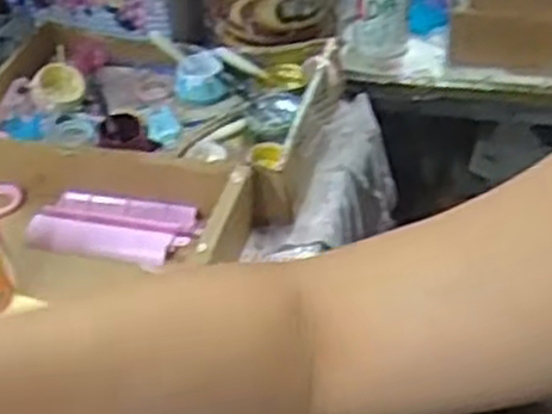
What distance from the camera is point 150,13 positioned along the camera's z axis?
78.4 centimetres

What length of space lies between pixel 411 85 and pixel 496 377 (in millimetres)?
500

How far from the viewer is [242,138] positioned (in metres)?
0.732

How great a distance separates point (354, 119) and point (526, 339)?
44.5cm

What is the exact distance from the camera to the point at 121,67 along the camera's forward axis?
32.69 inches

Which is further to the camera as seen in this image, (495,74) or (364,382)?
(495,74)

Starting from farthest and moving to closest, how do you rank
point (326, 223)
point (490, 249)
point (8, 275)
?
point (326, 223) → point (8, 275) → point (490, 249)

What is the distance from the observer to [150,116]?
0.762 m

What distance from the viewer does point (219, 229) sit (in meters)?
0.578

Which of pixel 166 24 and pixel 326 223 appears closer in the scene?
pixel 326 223

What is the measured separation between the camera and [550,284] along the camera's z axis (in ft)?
0.997

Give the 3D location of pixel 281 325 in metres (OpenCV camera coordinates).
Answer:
(0.002, 0.047, 0.361)

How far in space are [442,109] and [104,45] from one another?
0.320 m

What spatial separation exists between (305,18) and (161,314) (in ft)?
1.586

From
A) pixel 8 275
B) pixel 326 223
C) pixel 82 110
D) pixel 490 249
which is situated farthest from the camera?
pixel 82 110

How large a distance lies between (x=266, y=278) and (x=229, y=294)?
0.020m

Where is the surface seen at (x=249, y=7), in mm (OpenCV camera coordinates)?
(-23, -175, 760)

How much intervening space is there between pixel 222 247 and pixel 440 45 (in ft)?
1.207

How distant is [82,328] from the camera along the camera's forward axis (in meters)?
0.333

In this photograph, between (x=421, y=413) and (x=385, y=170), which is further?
(x=385, y=170)

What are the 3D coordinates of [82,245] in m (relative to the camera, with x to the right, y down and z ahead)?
(-0.143, 0.029, 0.641)

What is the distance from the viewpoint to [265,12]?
763 millimetres

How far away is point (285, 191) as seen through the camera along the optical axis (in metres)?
0.638
